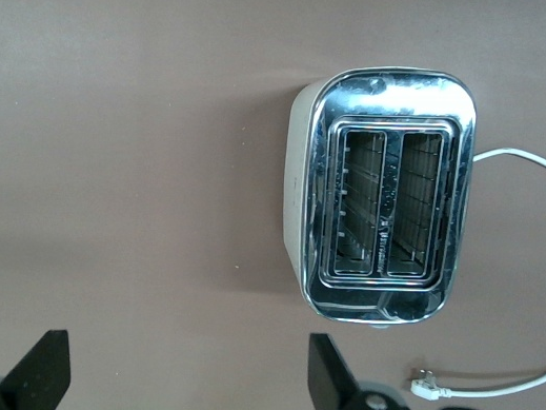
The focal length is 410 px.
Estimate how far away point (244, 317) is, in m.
0.604
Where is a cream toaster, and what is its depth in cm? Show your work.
Location: (385, 208)
Edges: (365, 321), (386, 67)
Span in pixels = √((386 − 365)² + (321 − 67)²) = 255 px
Actual span ≈ 24.3 cm
Depth = focal length × actual span / span in pixels = 410 × 24.3 / 255 = 39.1 cm
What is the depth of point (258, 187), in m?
0.568
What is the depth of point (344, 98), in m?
0.363
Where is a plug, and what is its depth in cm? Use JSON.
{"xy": [427, 387], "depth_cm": 59.6}
